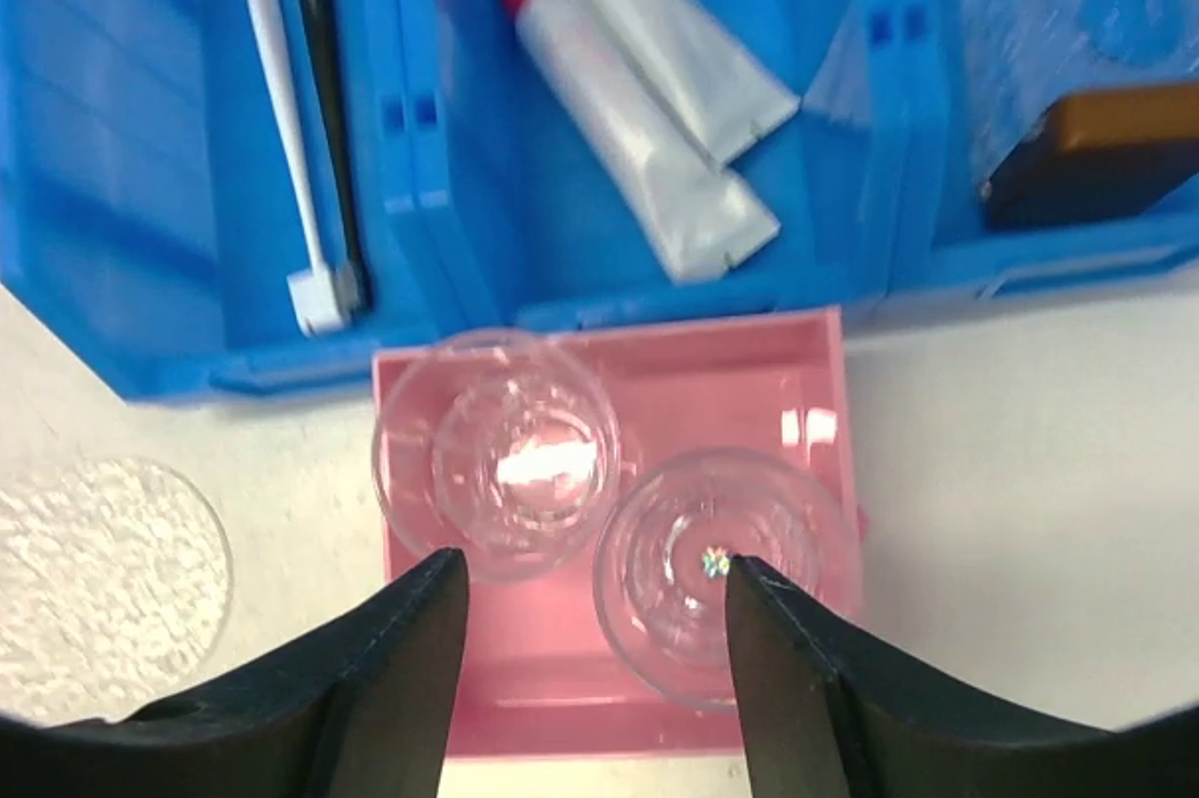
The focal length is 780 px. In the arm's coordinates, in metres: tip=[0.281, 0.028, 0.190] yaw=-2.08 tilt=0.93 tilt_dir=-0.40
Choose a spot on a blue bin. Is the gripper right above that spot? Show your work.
Blue bin: pixel (988, 64)
Going straight down, the gripper lands at: (657, 542)
Error right in the picture: about 0.128 m
Error up in the picture: about 0.186 m
Picture right, in the arm's axes = (cos(yaw), sin(yaw)) = (cos(-2.08), sin(-2.08)) = (-0.487, -0.873)
Picture up, in the arm's axes = (-sin(yaw), cos(yaw)) = (0.873, -0.487)
Move = error right * picture right + error up * picture up = 0.128 * (-0.487, -0.873) + 0.186 * (0.873, -0.487) = (0.100, -0.202) m
Target = tip + move = (0.281, 0.028) + (0.100, -0.202) = (0.381, -0.174) m
Length of the move = sqrt(0.100^2 + (-0.202)^2) = 0.225 m
Lined up (within 0.02 m)? 0.225 >= 0.02, so no
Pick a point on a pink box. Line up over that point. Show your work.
Pink box: pixel (751, 384)
Going straight down, the gripper lands at: (657, 542)
Error right in the picture: about 0.039 m
Error up in the picture: about 0.068 m
Picture right, in the arm's axes = (cos(yaw), sin(yaw)) = (cos(-2.08), sin(-2.08)) = (-0.487, -0.873)
Picture up, in the arm's axes = (-sin(yaw), cos(yaw)) = (0.873, -0.487)
Move = error right * picture right + error up * picture up = 0.039 * (-0.487, -0.873) + 0.068 * (0.873, -0.487) = (0.040, -0.067) m
Target = tip + move = (0.281, 0.028) + (0.040, -0.067) = (0.321, -0.039) m
Length of the move = sqrt(0.040^2 + (-0.067)^2) = 0.078 m
Lined up already (within 0.02 m)? 0.078 >= 0.02, so no
